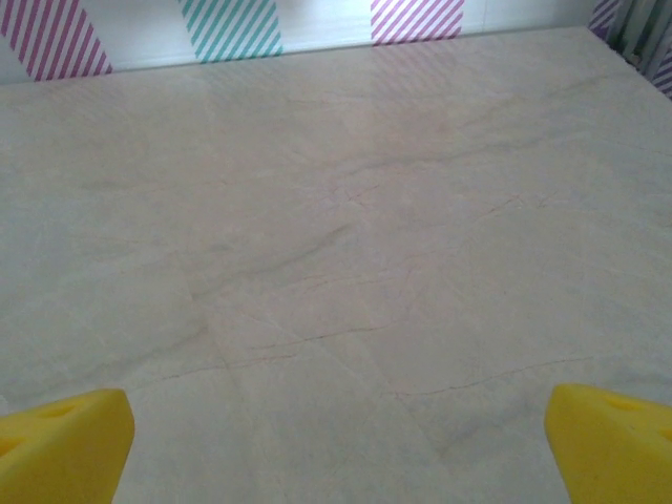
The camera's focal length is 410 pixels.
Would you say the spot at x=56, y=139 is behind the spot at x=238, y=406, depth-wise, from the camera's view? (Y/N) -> Y
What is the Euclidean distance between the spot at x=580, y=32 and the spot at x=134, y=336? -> 17.9 inches
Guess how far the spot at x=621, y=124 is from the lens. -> 11.2 inches
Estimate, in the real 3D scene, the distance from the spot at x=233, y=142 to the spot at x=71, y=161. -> 4.9 inches
